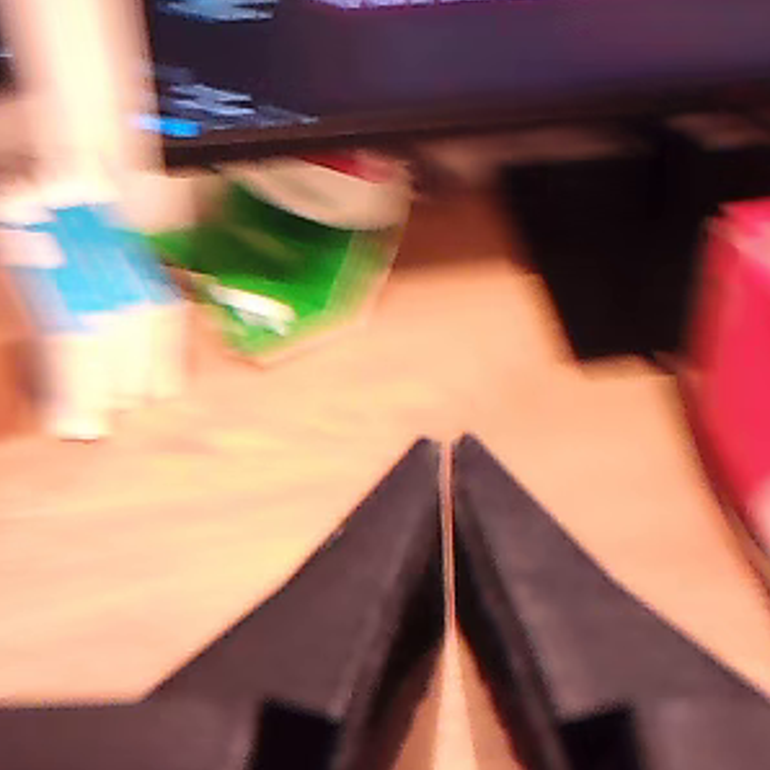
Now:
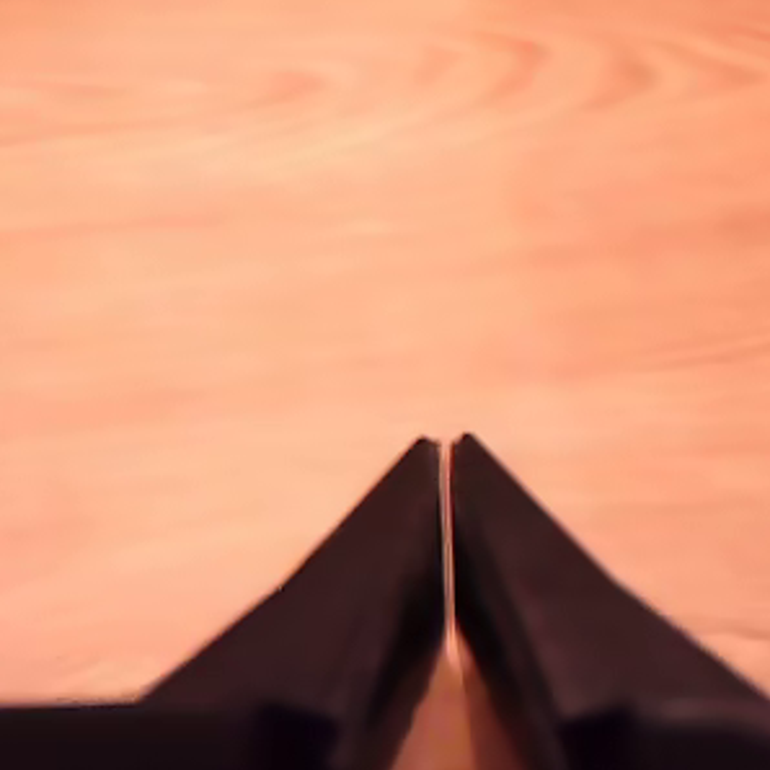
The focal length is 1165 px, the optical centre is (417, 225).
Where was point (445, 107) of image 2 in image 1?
out of view
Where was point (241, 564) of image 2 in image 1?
out of view
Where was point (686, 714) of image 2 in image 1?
on the gripper
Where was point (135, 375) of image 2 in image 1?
out of view
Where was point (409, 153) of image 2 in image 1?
out of view
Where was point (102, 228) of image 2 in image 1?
out of view
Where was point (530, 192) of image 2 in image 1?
out of view
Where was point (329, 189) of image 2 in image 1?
out of view
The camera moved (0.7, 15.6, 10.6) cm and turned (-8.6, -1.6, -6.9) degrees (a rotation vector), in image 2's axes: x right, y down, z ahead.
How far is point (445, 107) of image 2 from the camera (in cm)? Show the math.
In image 1: out of view, so can't triangulate
Depth by eye: about 30.3 cm
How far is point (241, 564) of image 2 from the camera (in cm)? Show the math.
In image 1: out of view, so can't triangulate
Depth by eye: about 20.5 cm
